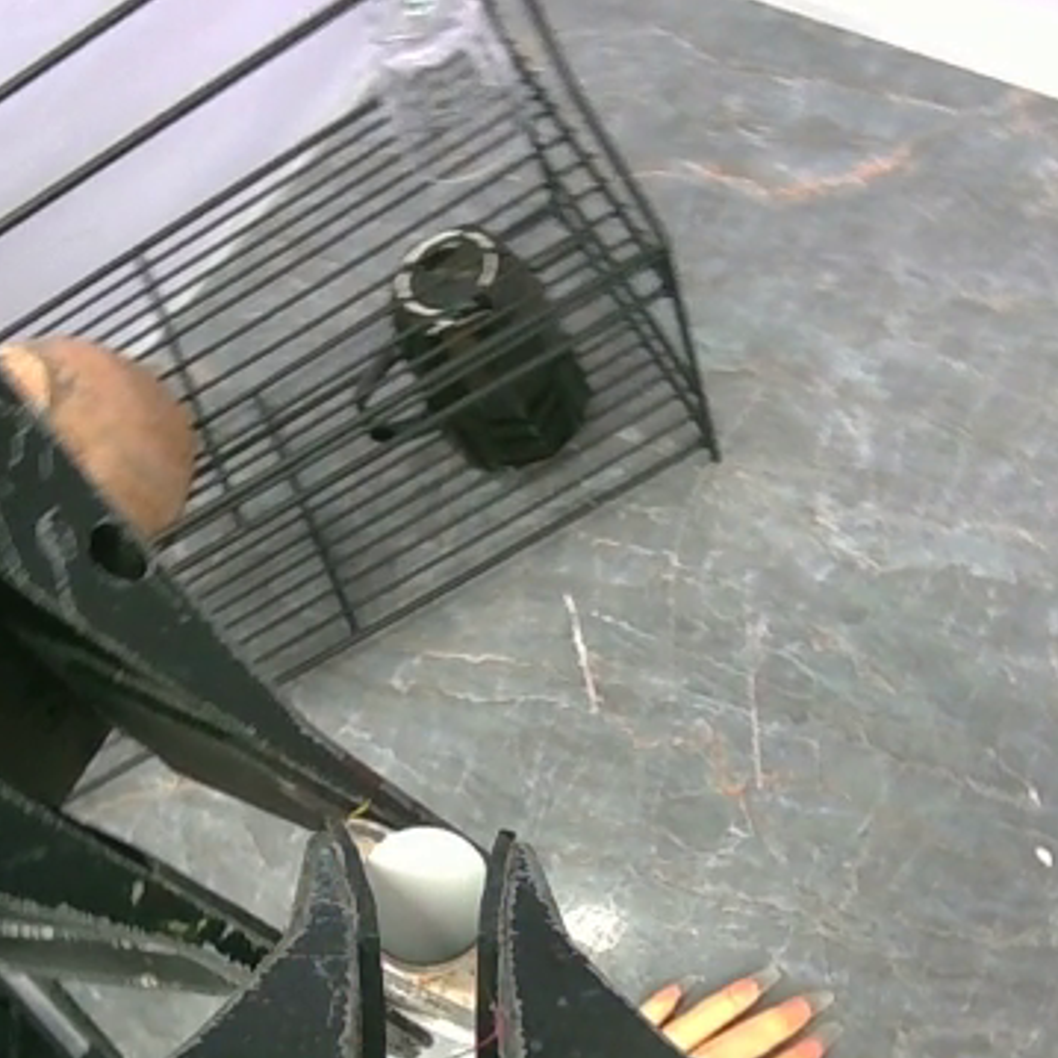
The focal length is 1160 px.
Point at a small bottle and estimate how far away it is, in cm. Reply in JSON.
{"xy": [446, 69], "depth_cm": 49.4}
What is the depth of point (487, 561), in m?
0.624
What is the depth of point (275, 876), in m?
0.606
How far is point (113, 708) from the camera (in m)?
0.195
